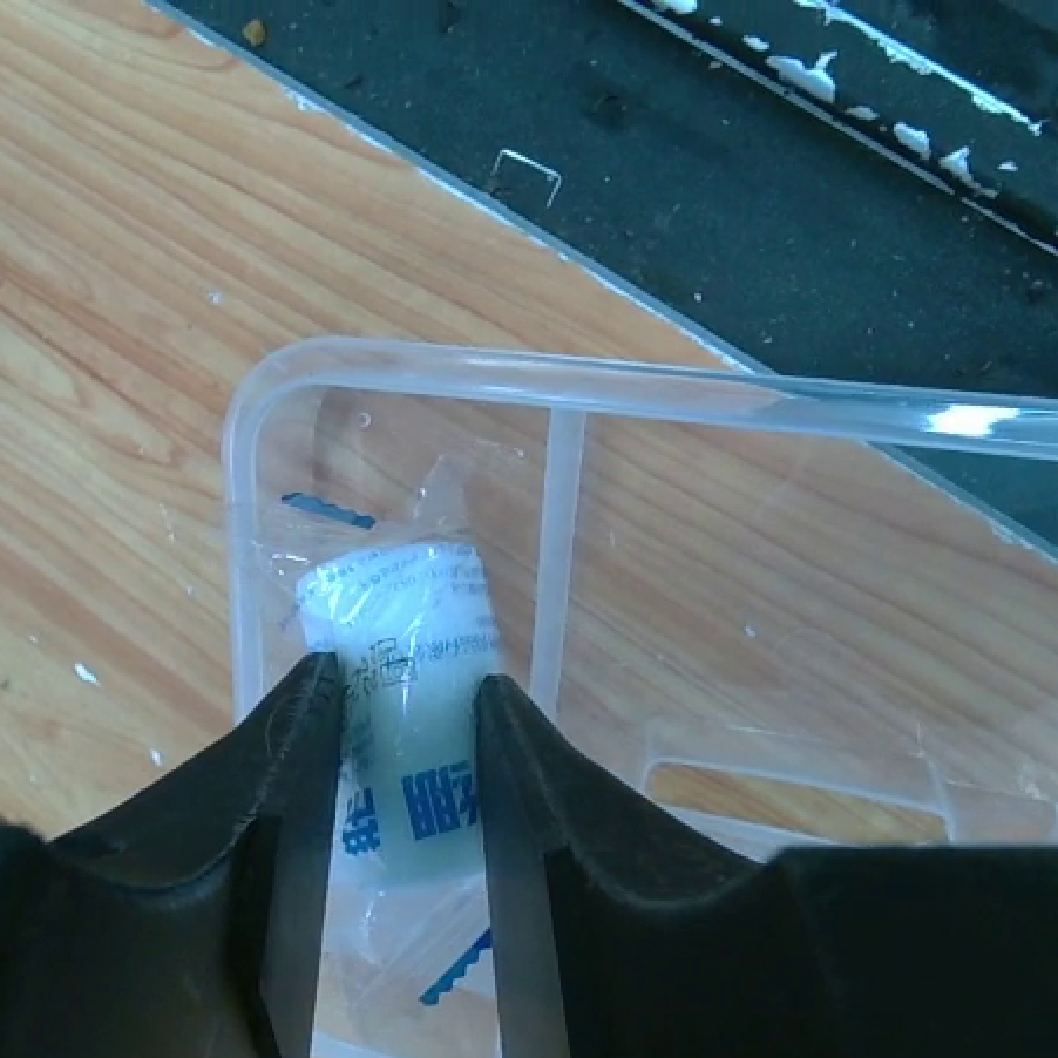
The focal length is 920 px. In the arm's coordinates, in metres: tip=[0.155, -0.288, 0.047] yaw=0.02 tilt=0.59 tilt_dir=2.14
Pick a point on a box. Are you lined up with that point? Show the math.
Box: pixel (758, 599)
Where the gripper would land: (411, 685)
Gap right in the picture ≈ 0.052 m
Gap up in the picture ≈ 0.008 m
Picture right, in the arm's axes = (cos(yaw), sin(yaw)) = (cos(0.02), sin(0.02)) = (1.000, 0.020)
Picture up, in the arm's axes = (-sin(yaw), cos(yaw)) = (-0.020, 1.000)
Move = gap right * picture right + gap up * picture up = 0.052 * (1.000, 0.020) + 0.008 * (-0.020, 1.000) = (0.052, 0.009) m
New position = tip + move = (0.155, -0.288) + (0.052, 0.009) = (0.207, -0.279) m
Distance to move = sqrt(0.052^2 + 0.009^2) = 0.053 m
Lined up (within 0.02 m)? 0.053 >= 0.02, so no
